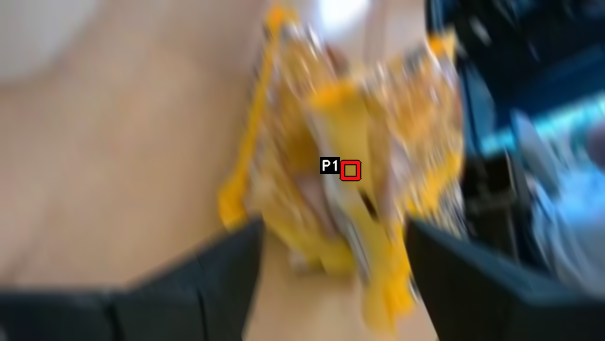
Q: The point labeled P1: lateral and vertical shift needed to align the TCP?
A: Right by 0.9 cm; up by 1.2 cm.
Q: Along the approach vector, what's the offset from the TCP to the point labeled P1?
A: 2.5 cm.
